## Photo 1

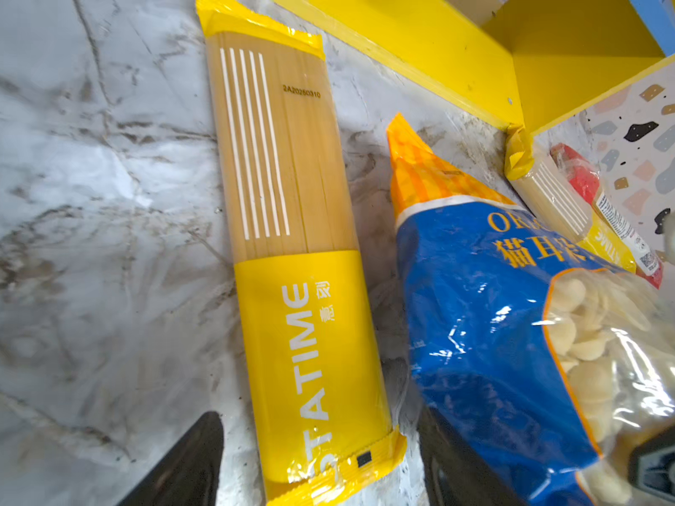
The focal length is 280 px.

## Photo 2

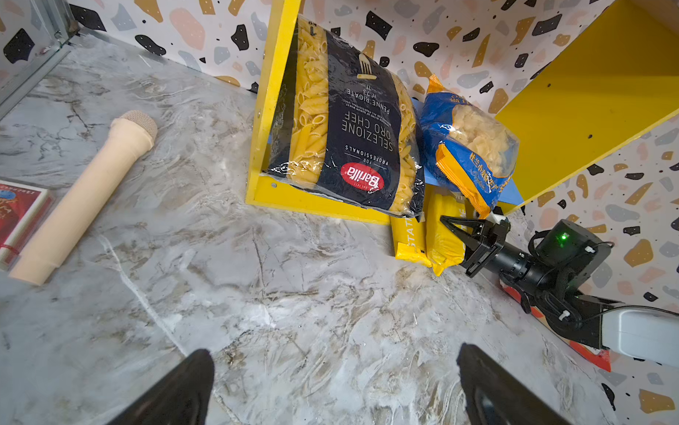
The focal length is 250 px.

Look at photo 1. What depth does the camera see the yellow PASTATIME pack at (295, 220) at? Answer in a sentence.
It's about 6.6 inches away.

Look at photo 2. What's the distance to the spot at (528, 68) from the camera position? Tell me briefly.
Close to 21.6 inches.

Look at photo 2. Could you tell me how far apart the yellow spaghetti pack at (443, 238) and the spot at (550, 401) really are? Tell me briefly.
About 13.8 inches, straight-line.

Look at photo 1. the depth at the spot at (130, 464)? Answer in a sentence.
It's about 4.6 inches away.

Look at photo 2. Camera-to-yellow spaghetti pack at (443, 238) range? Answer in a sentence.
It's 18.0 inches away.

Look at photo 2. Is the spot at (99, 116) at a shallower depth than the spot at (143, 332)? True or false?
false

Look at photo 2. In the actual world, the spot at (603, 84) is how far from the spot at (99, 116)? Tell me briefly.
roughly 30.4 inches

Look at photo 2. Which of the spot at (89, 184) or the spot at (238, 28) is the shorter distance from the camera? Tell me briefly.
The spot at (89, 184).

